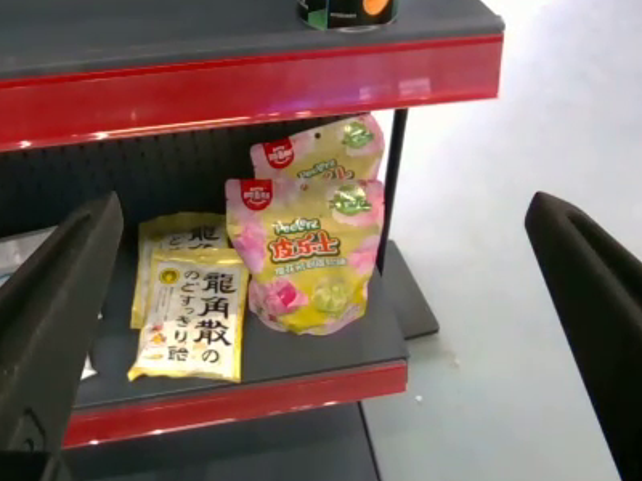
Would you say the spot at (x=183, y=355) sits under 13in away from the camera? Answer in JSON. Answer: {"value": false}
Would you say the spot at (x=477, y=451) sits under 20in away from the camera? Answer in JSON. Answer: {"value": false}
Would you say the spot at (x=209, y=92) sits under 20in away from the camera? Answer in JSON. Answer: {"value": true}
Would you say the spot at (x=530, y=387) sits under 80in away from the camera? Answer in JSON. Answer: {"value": true}
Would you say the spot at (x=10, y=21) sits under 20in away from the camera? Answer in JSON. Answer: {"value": true}
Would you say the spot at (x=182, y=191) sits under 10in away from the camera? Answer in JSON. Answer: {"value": false}
